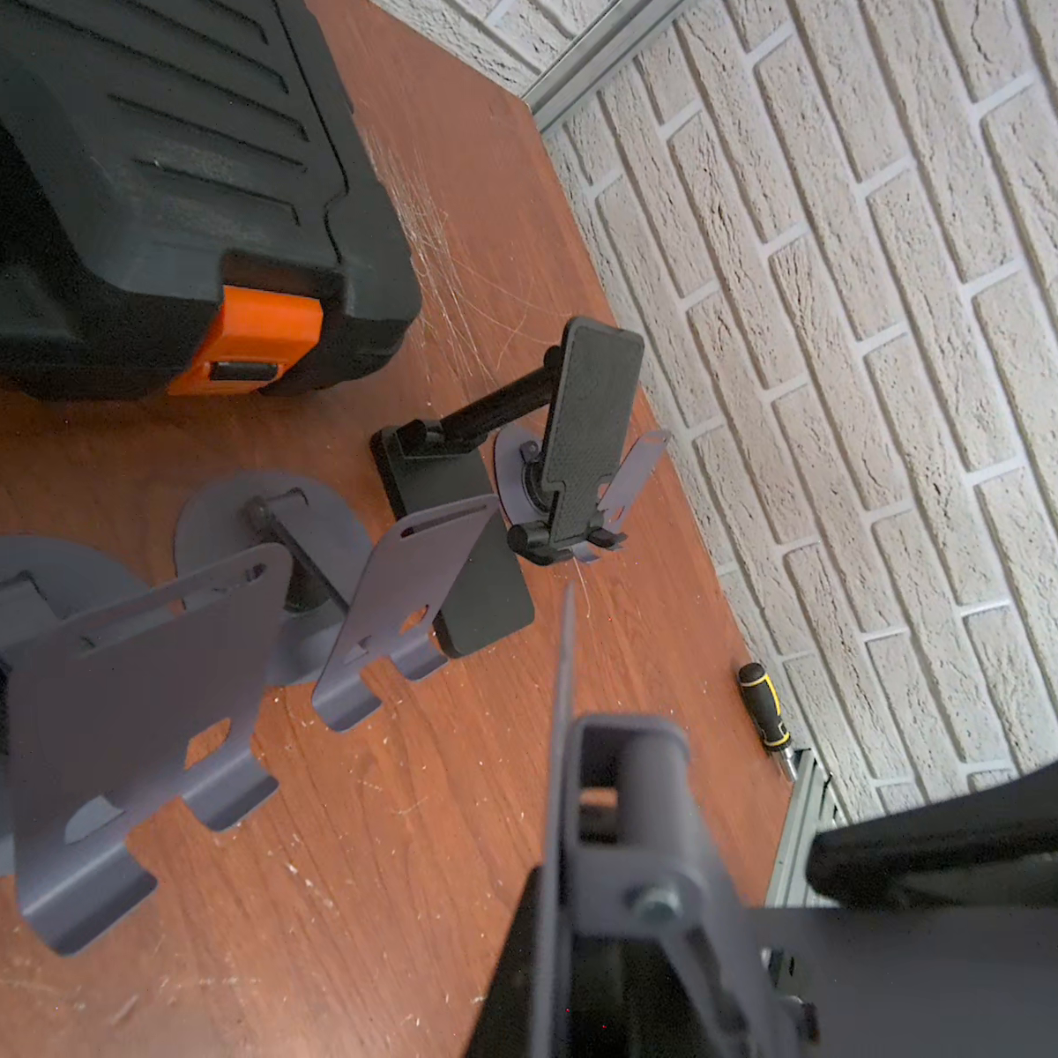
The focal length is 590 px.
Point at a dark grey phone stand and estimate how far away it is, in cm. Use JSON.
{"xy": [22, 707], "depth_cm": 10.3}
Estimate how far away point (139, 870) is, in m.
0.15
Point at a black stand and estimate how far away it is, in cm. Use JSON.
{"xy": [428, 457], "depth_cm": 31.2}
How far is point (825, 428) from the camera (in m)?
0.60
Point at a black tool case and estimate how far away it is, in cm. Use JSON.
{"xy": [28, 170], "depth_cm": 14.3}
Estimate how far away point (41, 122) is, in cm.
14.3
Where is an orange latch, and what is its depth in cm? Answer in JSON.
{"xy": [263, 332], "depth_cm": 19.0}
